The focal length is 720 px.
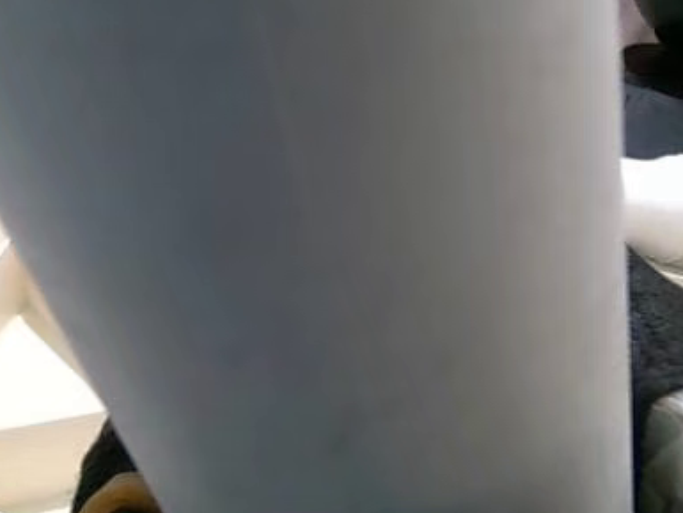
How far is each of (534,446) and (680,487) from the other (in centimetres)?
1.5

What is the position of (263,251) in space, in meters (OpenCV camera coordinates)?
(-0.005, 0.000, 0.049)

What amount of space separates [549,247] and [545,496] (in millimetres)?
25

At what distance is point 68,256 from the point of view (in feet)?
0.177

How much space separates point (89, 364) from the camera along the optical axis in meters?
0.064

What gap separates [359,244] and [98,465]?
0.046m

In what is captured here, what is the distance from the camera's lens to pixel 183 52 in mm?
42

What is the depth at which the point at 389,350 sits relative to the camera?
0.178 feet

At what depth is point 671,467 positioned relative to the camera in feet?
0.216

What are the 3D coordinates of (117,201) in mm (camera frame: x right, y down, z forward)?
(-15, -4, 49)

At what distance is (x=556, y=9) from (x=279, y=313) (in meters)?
0.028

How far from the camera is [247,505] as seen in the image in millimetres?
64

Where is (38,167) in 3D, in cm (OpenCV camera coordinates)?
(-2.1, -0.6, 4.9)

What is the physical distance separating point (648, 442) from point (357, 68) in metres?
0.045

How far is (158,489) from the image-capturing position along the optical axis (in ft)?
0.223

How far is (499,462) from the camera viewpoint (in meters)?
0.063

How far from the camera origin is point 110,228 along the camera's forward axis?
50mm

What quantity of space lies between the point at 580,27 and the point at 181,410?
1.67 inches
